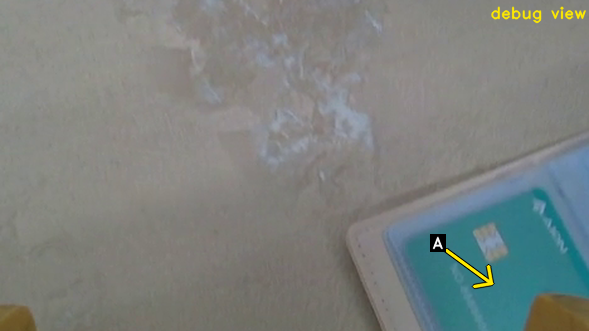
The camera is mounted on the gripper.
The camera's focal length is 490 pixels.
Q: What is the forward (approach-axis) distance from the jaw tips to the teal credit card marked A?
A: about 0.049 m
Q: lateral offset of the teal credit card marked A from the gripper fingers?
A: 0.068 m right
